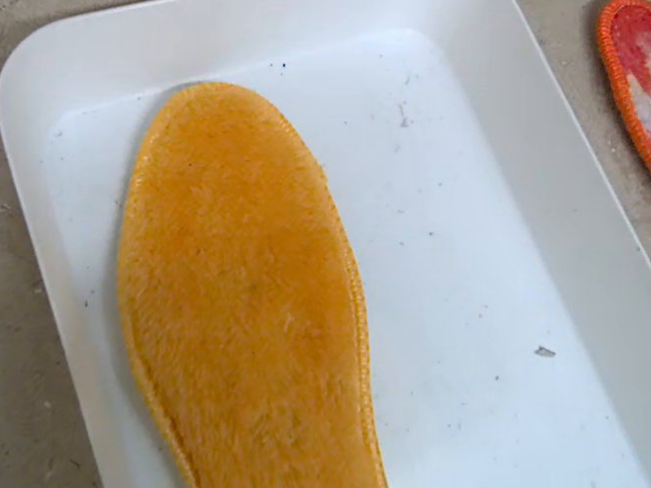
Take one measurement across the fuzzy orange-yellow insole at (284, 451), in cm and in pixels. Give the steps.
True span ~ 6.0 cm
Edges: (182, 474), (374, 432)
Span in pixels = sqrt((374 - 182)**2 + (474 - 432)**2) = 197 px
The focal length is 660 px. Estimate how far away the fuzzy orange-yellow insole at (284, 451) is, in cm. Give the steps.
Distance from the camera = focal length * true span / span in pixels = 660 * 6.0 / 197 = 20.1 cm
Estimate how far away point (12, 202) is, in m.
0.221
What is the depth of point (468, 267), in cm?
25.1
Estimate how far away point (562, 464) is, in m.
0.235
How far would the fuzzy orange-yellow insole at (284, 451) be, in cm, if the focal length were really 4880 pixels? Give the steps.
Distance from the camera = focal length * true span / span in pixels = 4880 * 6.0 / 197 = 148.6 cm
